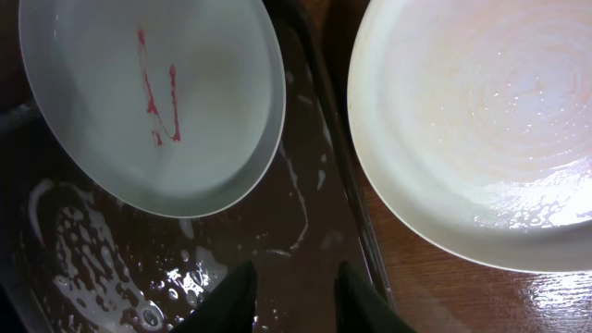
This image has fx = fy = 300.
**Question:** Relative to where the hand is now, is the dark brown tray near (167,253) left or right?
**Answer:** left

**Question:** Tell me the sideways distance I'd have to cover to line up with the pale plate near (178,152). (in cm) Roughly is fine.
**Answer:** left 9 cm

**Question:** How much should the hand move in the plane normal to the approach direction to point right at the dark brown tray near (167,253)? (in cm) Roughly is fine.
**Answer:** left 11 cm and down 11 cm

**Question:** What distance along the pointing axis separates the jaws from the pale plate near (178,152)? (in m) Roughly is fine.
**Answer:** 0.14 m

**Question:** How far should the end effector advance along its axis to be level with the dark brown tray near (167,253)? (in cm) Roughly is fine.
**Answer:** 13 cm

